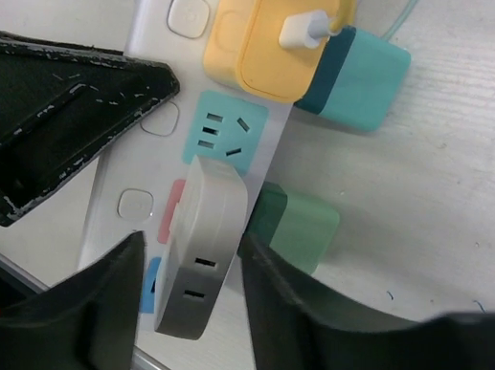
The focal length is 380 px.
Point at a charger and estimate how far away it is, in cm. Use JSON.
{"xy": [209, 220], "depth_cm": 12.1}
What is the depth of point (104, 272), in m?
0.100
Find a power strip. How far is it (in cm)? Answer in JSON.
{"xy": [214, 121], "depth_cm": 15.9}
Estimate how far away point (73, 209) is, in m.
0.332
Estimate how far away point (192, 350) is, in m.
0.280
